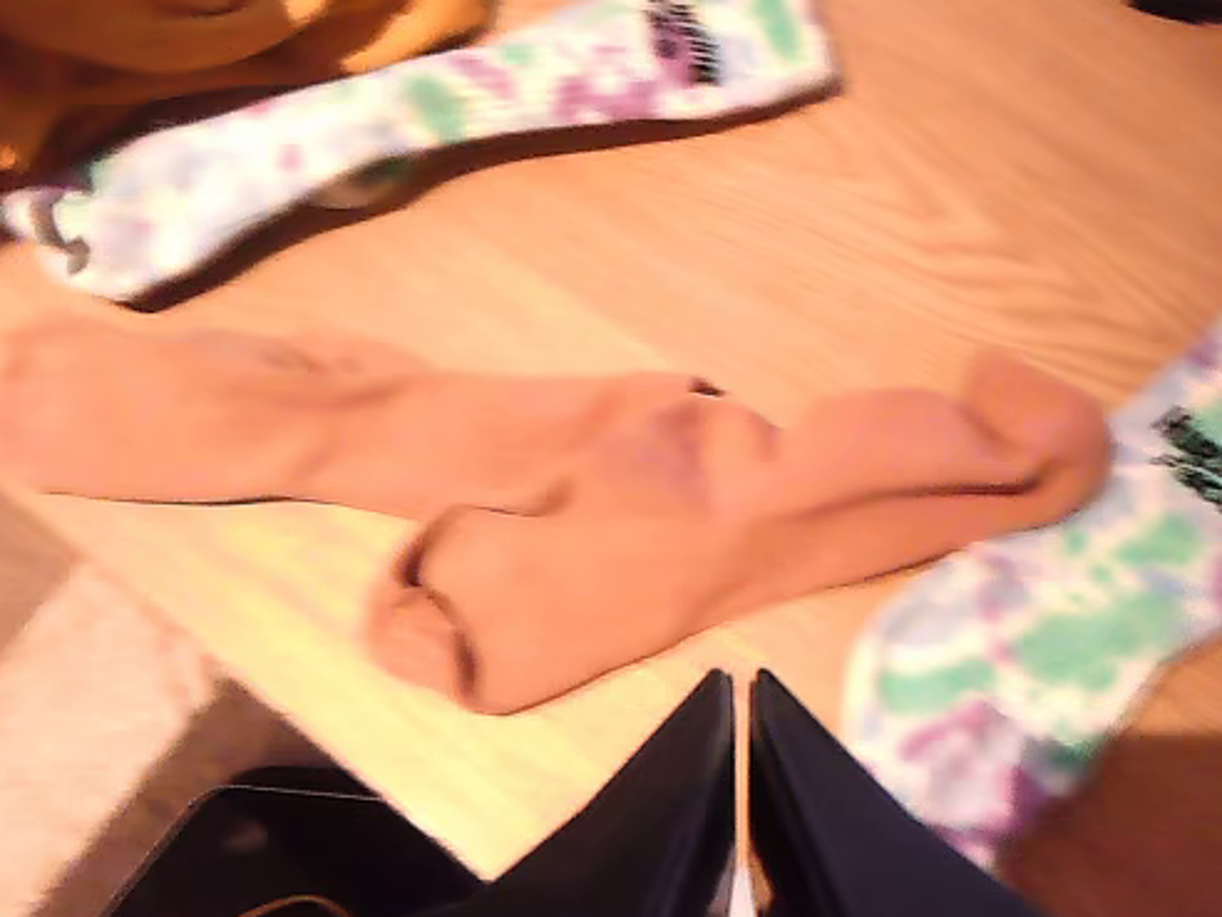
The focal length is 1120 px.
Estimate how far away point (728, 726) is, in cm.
11.4
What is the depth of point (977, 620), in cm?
36.8
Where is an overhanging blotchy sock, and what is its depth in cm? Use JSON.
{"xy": [709, 38], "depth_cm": 42.3}
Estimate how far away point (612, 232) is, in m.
0.425
